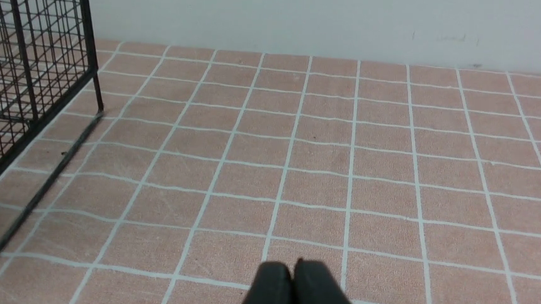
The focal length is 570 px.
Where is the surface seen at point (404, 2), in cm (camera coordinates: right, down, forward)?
(12.8, -14.3, 54.7)

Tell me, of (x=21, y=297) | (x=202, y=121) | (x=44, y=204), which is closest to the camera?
(x=21, y=297)

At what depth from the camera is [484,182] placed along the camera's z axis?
42.4 centimetres

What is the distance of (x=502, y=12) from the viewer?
1.761 feet

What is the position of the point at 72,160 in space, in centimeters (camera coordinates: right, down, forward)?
(-15.5, 0.6, 44.8)

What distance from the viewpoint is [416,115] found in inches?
19.76

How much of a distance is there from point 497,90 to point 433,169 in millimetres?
149

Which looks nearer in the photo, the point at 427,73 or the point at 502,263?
the point at 502,263

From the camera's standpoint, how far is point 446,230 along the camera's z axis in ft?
1.259

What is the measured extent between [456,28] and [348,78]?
114 millimetres

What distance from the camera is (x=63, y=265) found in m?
0.357

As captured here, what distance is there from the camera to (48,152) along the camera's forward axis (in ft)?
1.493

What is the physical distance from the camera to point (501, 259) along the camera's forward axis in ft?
1.186

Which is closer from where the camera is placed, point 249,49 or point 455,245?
point 455,245

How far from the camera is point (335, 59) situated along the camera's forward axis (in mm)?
593

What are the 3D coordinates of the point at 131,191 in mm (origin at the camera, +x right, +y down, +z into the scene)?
(-102, 29, 418)

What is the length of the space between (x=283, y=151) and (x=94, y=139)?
156mm

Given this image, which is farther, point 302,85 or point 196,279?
point 302,85

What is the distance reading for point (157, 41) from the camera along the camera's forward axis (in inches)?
24.41

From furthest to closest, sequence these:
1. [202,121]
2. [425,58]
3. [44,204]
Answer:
[425,58]
[202,121]
[44,204]

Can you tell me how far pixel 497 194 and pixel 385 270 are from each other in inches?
4.63

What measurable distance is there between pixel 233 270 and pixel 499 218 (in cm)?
18.6

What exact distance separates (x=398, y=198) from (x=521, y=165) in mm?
108
